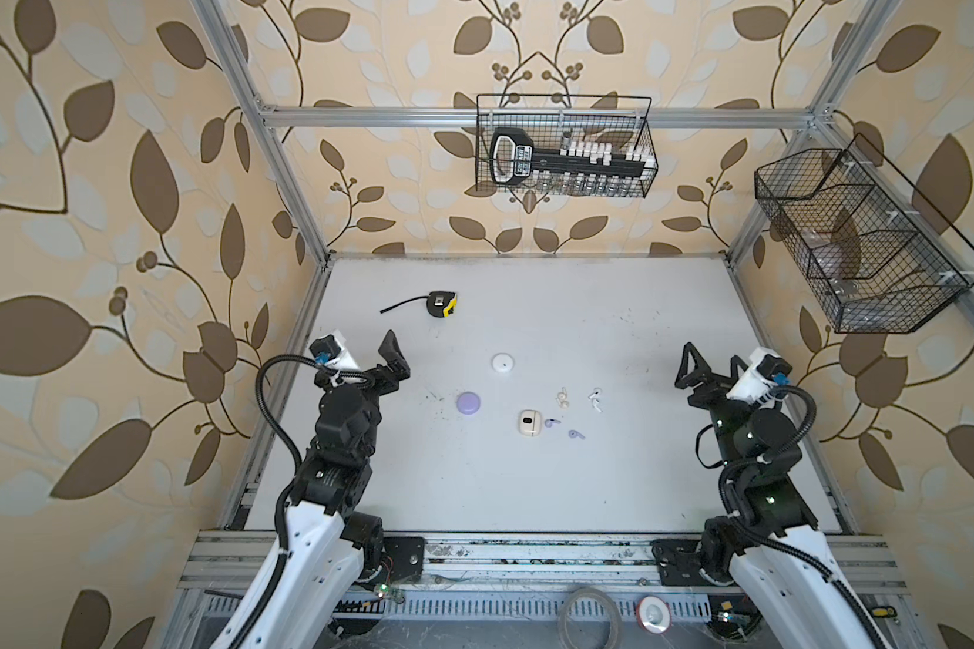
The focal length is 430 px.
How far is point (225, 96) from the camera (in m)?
0.88
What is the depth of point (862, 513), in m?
0.83
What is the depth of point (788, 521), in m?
0.55
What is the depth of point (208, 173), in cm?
80.9
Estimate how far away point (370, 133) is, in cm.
98.0
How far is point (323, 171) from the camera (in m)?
1.05
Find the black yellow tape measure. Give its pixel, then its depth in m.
(438, 303), 1.077 m
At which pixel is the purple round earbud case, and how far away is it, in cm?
(467, 403), 94.0 cm
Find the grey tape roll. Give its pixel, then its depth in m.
(569, 600), 0.727 m
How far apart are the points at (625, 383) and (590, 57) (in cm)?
68.5
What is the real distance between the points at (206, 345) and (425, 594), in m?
0.58
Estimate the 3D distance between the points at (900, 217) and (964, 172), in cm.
9.2
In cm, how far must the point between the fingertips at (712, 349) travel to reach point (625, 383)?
26.4
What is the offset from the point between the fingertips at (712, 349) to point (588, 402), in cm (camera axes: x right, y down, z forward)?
-17.3, 13.6, 19.6
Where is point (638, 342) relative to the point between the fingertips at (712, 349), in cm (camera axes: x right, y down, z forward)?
-3.0, 1.8, 30.4
